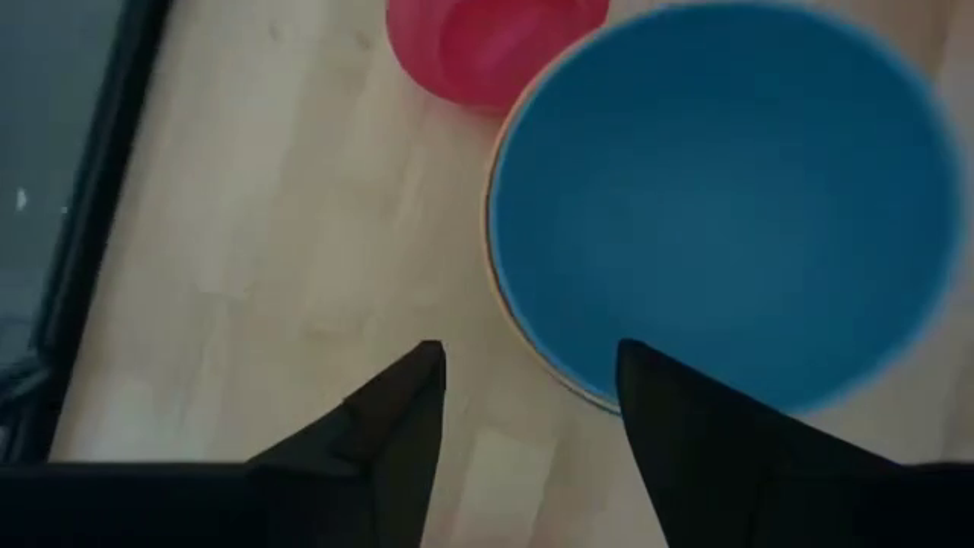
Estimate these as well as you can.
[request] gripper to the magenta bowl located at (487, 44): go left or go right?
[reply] left
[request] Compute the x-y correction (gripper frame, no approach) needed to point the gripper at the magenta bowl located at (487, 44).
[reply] left 0.013 meters, up 0.086 meters
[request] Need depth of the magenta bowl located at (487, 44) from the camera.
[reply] ~0.287 meters
